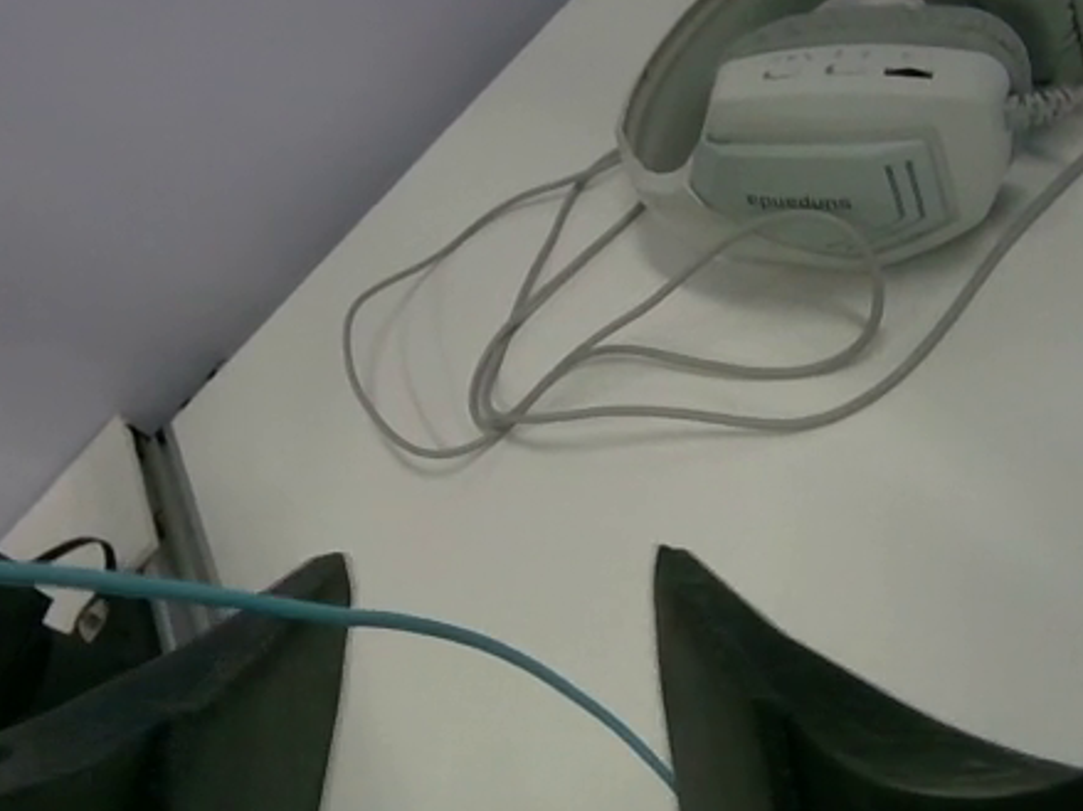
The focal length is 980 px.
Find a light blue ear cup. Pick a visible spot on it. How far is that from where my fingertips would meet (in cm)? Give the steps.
Where the fingertips would meet: pixel (501, 574), depth ≈ 14.9 cm
Light blue ear cup: pixel (965, 28), depth ≈ 29.9 cm
Forward = object depth − fingertip depth = 29.9 − 14.9 = 15.0 cm
Right of the fingertips ≈ 13.8 cm
Down from the fingertips ≈ -14.9 cm
Distance = √(forward² + right² + down²) = √(15.0² + 13.8² + (-14.9)²) = 25.2 cm
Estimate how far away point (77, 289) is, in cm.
67.7
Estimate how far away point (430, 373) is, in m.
0.52
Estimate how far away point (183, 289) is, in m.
0.71
